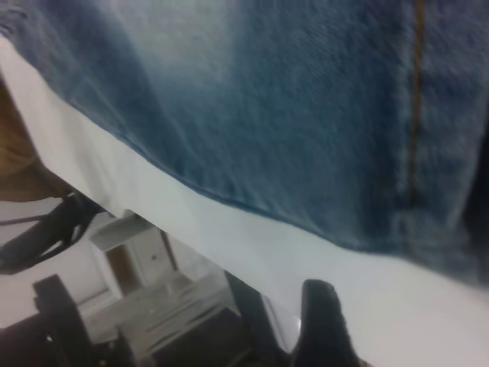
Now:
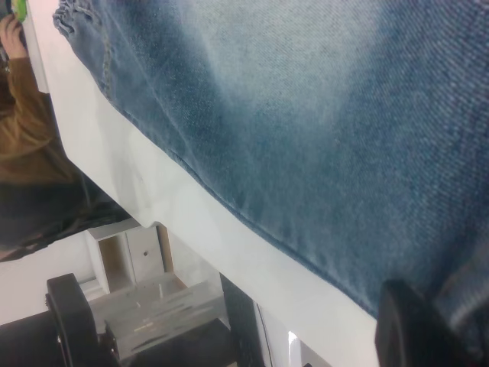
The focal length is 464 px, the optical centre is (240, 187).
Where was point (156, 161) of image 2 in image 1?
[113, 148]
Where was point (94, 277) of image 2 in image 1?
[107, 288]
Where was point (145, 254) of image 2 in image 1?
[153, 259]
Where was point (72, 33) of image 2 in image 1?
[12, 34]
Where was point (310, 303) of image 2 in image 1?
[261, 253]
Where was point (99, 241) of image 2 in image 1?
[106, 252]
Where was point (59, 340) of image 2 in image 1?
[50, 339]
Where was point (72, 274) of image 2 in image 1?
[56, 276]
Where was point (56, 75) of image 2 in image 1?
[19, 85]
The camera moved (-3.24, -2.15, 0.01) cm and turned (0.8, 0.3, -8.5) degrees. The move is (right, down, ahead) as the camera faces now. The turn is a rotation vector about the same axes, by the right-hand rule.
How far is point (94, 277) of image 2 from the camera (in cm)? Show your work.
In image 1: (107, 288)
Lens distortion: small
Without the rotation = (107, 288) rotated by (-0.8, -0.3, 8.5) degrees = (90, 274)
Parallax in x = 90 - 94 = -4 px, too small to triangulate
Estimated depth: about 363.5 cm
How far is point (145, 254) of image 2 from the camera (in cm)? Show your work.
In image 1: (153, 259)
Lens distortion: small
Without the rotation = (153, 259) rotated by (-0.8, -0.3, 8.5) degrees = (140, 252)
Parallax in x = 140 - 145 = -5 px, too small to triangulate
Estimated depth: about 350.6 cm
